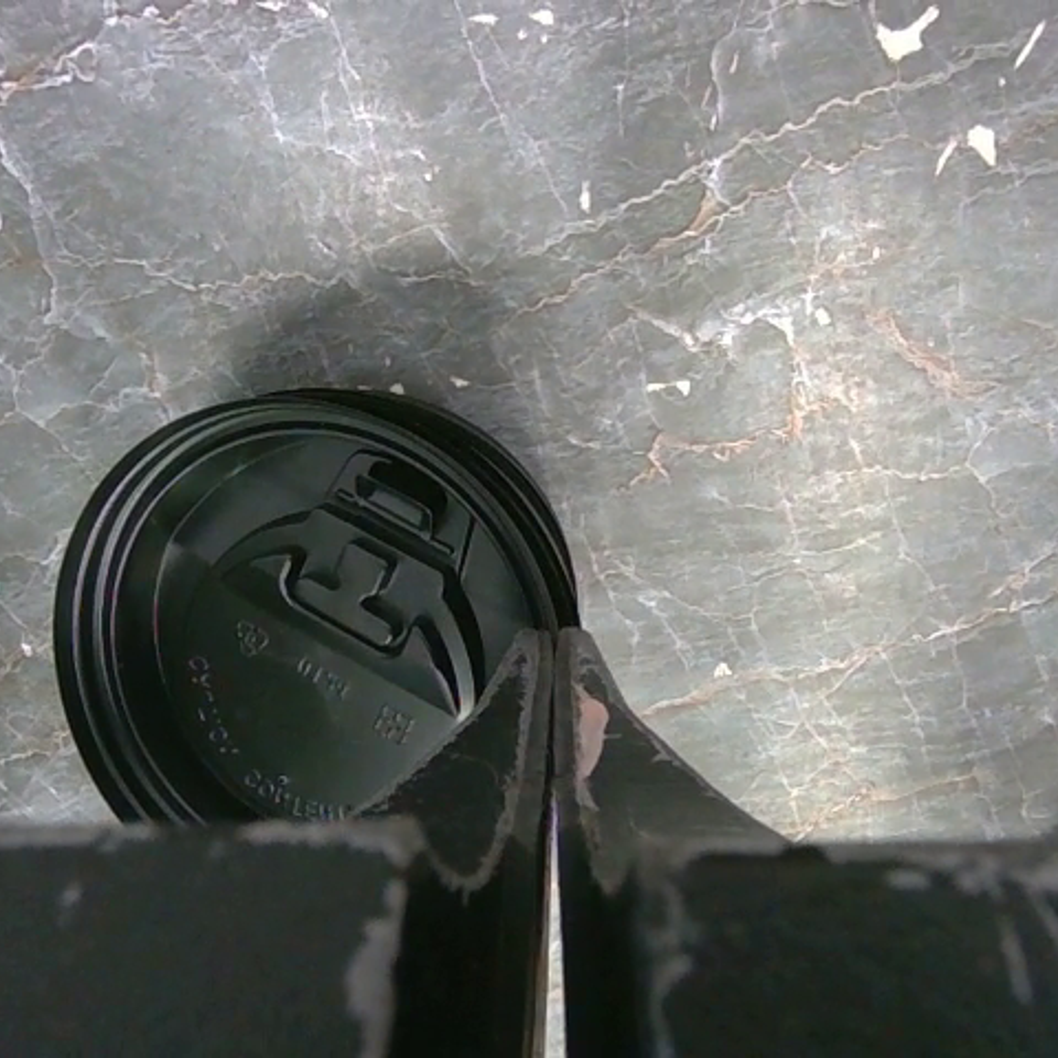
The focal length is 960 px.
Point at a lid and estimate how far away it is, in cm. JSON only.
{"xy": [314, 563], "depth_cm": 16.9}
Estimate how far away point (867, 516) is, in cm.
21.6
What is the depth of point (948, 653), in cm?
23.3
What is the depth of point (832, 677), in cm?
23.7
